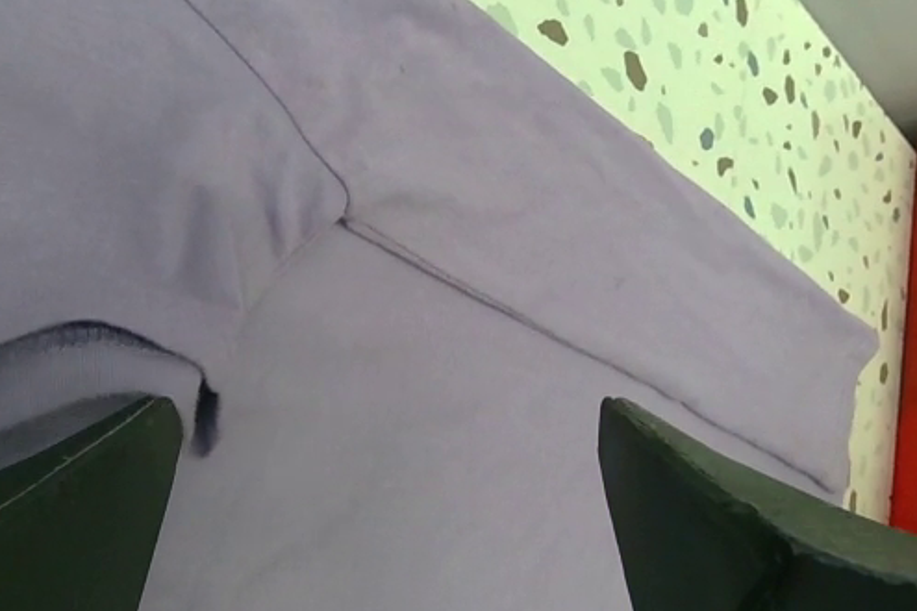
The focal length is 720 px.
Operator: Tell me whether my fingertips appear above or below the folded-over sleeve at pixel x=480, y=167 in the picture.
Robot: below
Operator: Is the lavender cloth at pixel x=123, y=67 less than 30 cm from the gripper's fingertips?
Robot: yes
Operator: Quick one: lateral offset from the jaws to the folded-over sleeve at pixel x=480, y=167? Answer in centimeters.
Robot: right by 3.1 cm
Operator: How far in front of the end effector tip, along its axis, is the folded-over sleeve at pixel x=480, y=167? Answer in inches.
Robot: ~5.9 in
